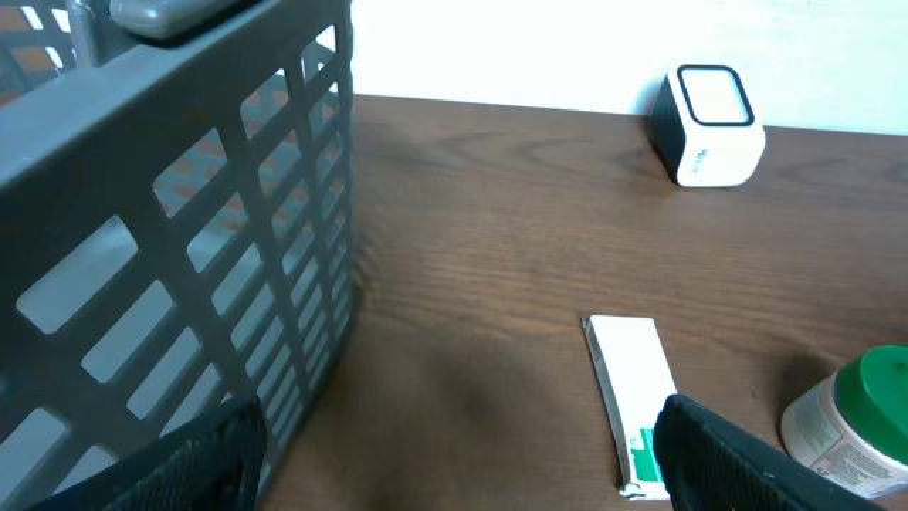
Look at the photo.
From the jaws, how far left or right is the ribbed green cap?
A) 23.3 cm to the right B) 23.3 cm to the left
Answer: A)
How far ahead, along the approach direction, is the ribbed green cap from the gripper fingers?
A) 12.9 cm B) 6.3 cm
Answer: A)
